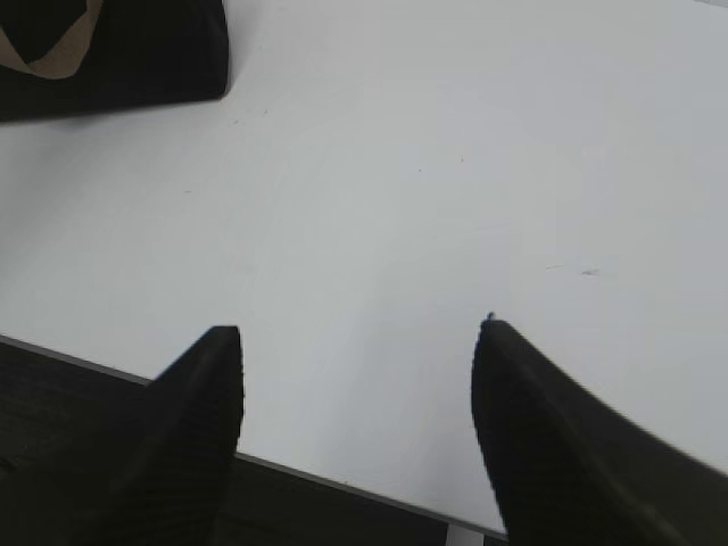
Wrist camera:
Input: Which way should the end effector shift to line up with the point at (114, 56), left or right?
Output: Left.
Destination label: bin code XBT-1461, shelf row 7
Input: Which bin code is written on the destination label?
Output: The bin code is XBT-1461.
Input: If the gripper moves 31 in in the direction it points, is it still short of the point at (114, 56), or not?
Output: No.
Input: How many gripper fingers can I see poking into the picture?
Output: Two gripper fingers are visible.
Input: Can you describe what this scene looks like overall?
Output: A pale, mostly bare tabletop with a few small dark marks fills most of the view. A dark object with a brownish, strap-like curved part sits in the upper left corner. Dark gripper fingers reach in from the bottom, and a dark floor shows beyond the table's edge.
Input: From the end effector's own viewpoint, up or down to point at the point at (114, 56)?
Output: Up.
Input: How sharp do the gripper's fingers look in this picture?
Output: Blurry and out of focus
